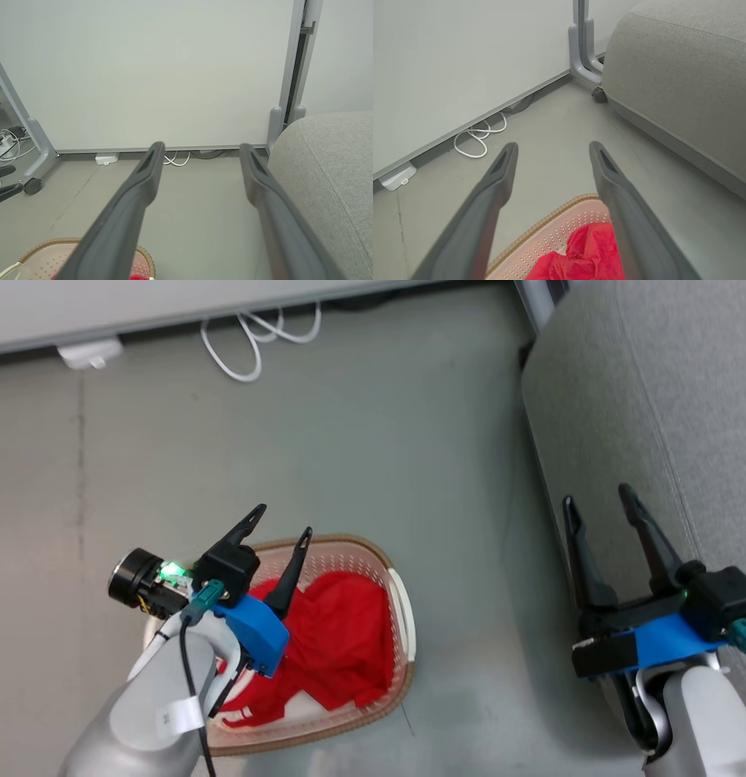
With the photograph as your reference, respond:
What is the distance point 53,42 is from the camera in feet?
2.027

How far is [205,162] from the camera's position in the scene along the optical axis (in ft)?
2.653

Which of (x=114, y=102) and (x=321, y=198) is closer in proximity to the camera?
(x=321, y=198)

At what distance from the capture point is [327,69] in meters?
0.546

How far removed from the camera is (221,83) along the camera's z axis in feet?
2.038

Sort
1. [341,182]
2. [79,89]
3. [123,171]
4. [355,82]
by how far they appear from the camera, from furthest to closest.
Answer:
[123,171], [79,89], [355,82], [341,182]

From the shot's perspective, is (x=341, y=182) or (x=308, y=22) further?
(x=308, y=22)

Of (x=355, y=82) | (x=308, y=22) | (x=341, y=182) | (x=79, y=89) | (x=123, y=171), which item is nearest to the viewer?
(x=341, y=182)

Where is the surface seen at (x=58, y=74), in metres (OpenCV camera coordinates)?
(-0.439, -0.225, 0.679)

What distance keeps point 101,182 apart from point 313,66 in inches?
34.16

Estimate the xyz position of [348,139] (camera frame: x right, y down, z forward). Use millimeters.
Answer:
(259, 0, 276)

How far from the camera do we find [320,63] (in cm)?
54.0

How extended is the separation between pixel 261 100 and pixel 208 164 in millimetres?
333

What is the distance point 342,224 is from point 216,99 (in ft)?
1.713

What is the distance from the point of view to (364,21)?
0.458 m

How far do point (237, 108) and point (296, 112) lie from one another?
0.690 feet

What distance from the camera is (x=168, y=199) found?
26.66 inches

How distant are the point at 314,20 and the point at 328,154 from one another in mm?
435

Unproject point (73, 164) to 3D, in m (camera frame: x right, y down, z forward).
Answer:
(-0.515, 0.115, 0.909)

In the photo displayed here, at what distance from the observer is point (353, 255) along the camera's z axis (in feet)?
0.558

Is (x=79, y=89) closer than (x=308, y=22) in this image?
No

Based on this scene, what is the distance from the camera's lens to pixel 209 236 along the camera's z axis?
0.546m

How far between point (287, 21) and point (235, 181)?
1.767 feet
